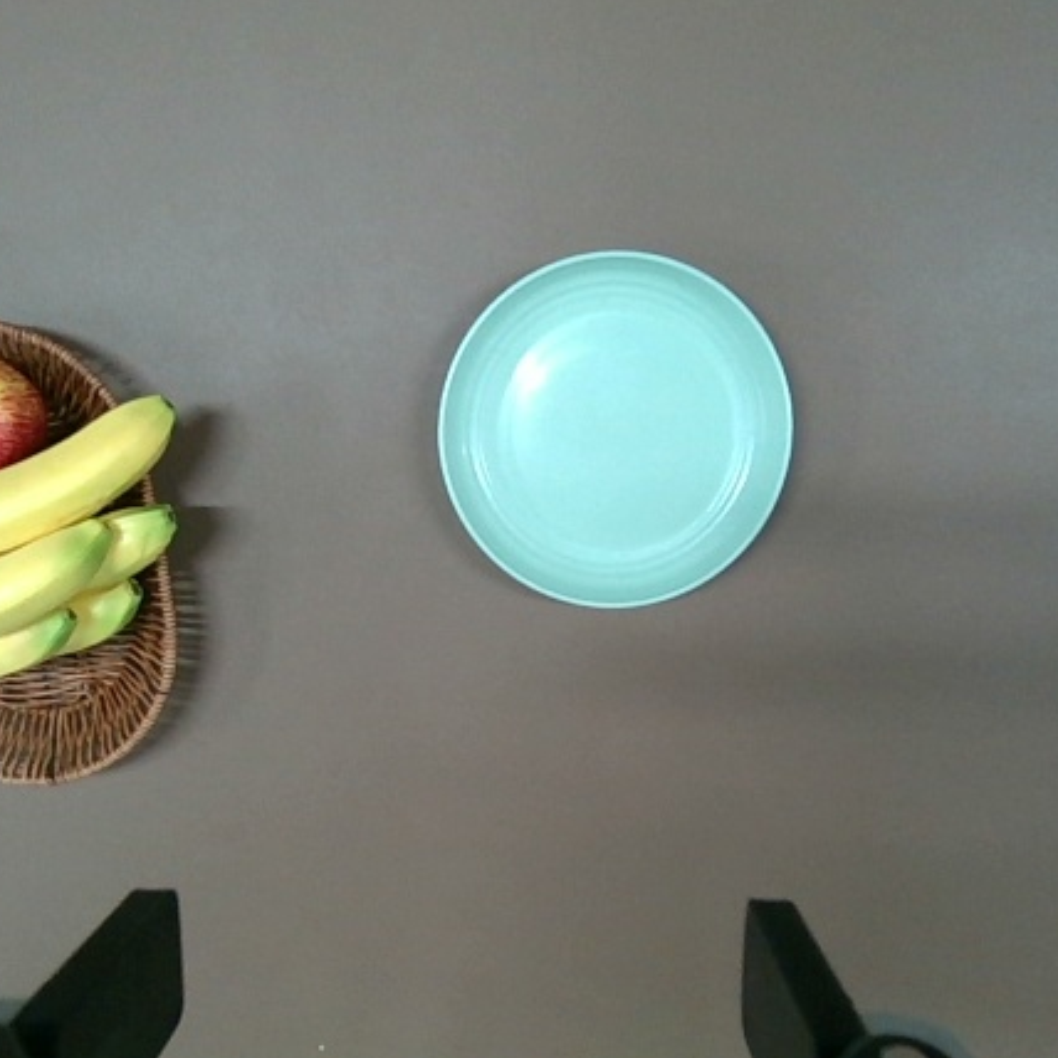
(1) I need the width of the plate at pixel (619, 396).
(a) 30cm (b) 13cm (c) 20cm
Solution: (c) 20cm
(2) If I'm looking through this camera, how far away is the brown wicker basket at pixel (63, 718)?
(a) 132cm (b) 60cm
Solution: (b) 60cm
